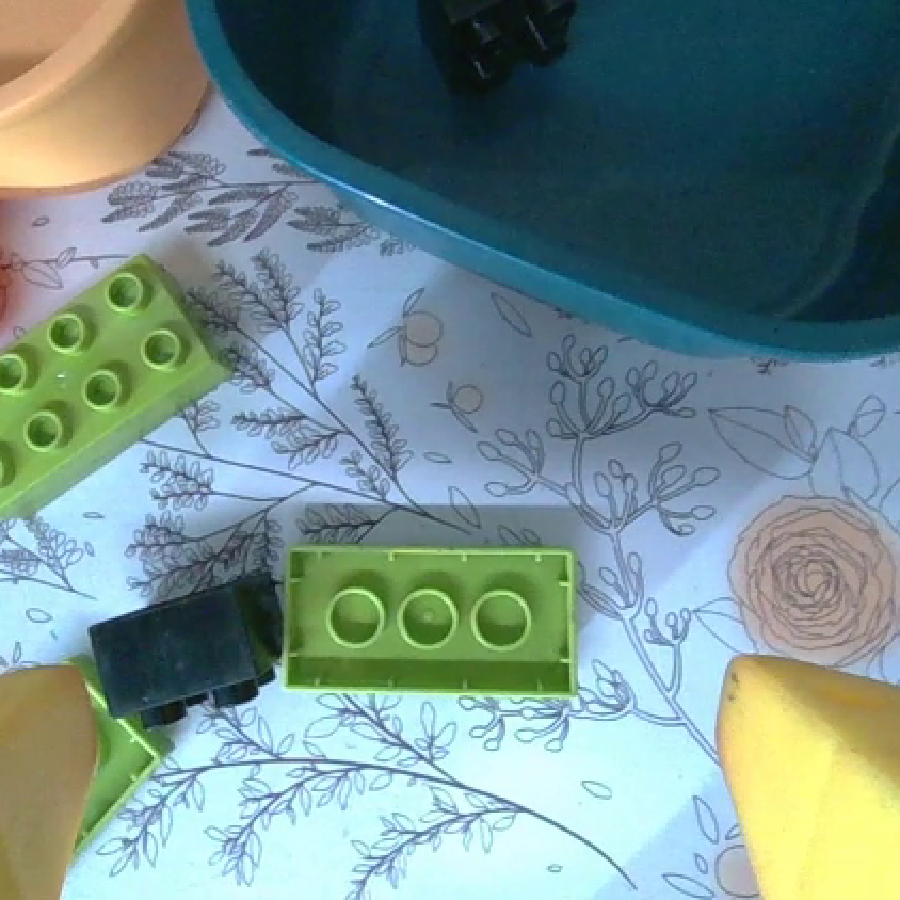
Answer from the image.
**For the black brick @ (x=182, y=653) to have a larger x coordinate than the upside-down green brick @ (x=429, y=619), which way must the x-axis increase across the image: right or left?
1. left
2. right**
1.

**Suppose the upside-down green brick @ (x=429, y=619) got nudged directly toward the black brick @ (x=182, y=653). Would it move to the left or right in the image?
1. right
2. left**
2.

